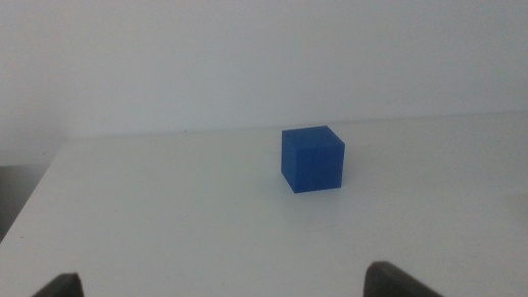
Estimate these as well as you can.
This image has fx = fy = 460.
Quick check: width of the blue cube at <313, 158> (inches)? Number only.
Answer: 2.6
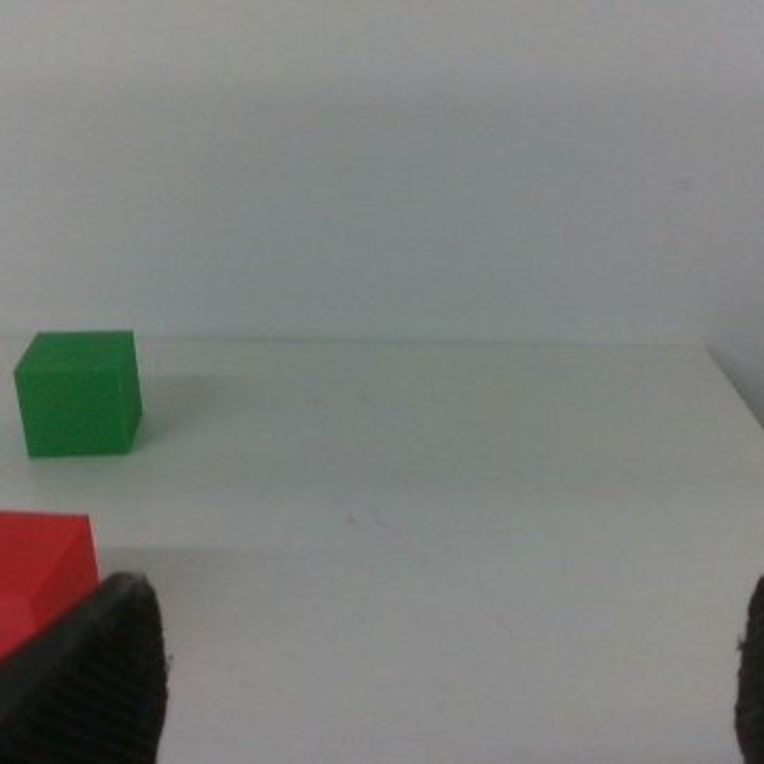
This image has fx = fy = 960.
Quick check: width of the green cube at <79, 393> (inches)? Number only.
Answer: 2.4
